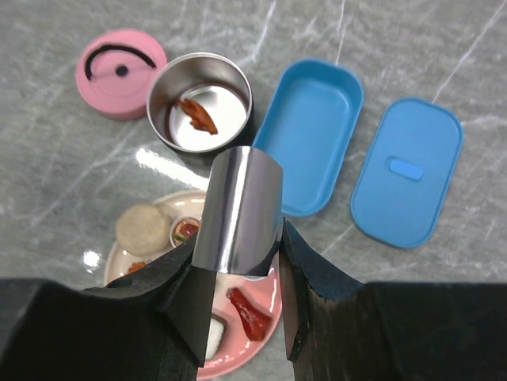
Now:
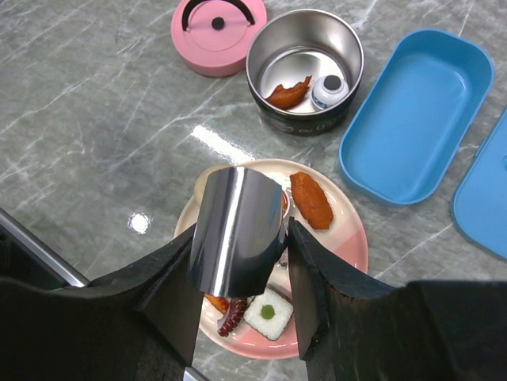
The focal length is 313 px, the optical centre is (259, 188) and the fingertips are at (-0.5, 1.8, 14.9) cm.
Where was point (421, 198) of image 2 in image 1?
[323, 205]
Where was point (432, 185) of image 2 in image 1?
[328, 194]
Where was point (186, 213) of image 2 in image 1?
[114, 255]
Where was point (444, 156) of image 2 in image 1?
[336, 167]
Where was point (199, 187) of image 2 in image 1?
[119, 230]
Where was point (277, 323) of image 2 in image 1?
[210, 343]
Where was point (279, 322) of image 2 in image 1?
[211, 342]
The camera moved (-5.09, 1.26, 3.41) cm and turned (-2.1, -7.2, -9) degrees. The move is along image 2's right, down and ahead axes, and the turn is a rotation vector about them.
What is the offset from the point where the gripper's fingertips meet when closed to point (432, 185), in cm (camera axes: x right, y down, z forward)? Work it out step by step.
Same point in image 1: (328, 194)
Lens distortion: small
With the camera's turn undone = (328, 194) rotated by (2.1, 7.2, 9) degrees = (369, 197)
Disparity in x = 369 - 432 = -63 px
Pixels from centre = 369 - 259 = 110 px
Depth = (focal length * move right - pixels from centre * move ahead) / disparity = (313 * (-5.09) - 110 * 3.41) / (-63) = (-1593.17 - 375.1) / (-63) = -1968.27 / (-63) = 31.2 cm
Right of the camera: about 17.5 cm
Down from the camera: about -0.3 cm
Offset = (right, down, depth) - fingertips = (17.5, -0.3, 31.2) - (-0.5, 1.8, 14.9) = (18.0, -2.1, 16.3) cm
Would the fingertips close on that exact spot? no
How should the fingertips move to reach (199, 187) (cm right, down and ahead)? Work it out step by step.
Same point in image 1: (119, 230)
Lens distortion: small
With the camera's turn undone = (119, 230) rotated by (2.1, 7.2, 9) degrees = (160, 198)
Disparity in x = 160 - 199 = -39 px
Pixels from centre = 160 - 259 = -99 px
Depth = (focal length * move right - pixels from centre * move ahead) / disparity = (313 * (-5.09) - (-99) * 3.41) / (-39) = (-1593.17 - (-337.59)) / (-39) = -1255.58 / (-39) = 32.2 cm
Right of the camera = (x - centre x) * depth / focal length = (199 - 259) * 32.2 / 313 = -6.2 cm
Down from the camera = (y - centre y) * depth / focal length = (187 - 188) * 32.2 / 313 = -0.1 cm
Offset = (right, down, depth) - fingertips = (-6.2, -0.1, 32.2) - (-0.5, 1.8, 14.9) = (-5.7, -1.9, 17.3) cm
Would the fingertips close on that exact spot? no
